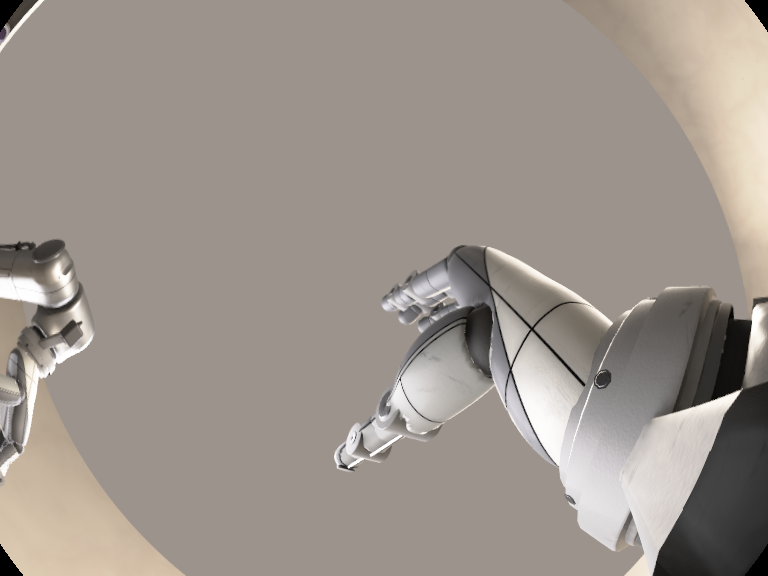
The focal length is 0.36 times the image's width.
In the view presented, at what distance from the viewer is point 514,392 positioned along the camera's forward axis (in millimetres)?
61

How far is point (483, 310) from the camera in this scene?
86 mm

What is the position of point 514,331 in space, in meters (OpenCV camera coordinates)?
(0.034, 0.011, 0.067)

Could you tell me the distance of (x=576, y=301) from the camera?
65mm

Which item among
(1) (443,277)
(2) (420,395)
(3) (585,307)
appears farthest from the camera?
(1) (443,277)

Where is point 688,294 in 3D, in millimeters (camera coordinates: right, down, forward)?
(60, 1, 31)

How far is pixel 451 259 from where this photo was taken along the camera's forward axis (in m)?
0.13

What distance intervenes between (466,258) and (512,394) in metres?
0.07

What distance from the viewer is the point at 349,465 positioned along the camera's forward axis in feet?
0.43

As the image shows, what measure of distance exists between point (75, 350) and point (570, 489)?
0.46m

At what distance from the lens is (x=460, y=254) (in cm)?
12.3

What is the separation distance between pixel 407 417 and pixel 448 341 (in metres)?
0.04

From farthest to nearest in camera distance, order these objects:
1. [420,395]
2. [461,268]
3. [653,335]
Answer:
[461,268] → [420,395] → [653,335]

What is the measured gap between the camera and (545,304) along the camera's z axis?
6.6 centimetres

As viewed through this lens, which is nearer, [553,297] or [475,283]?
[553,297]

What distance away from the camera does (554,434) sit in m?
0.05

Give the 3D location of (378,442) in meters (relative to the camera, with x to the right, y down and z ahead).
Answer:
(-0.003, 0.072, 0.116)

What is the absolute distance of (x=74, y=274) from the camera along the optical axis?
0.18 metres

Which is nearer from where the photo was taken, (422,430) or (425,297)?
(422,430)

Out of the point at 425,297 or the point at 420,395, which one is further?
the point at 425,297

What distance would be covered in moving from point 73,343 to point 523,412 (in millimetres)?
369
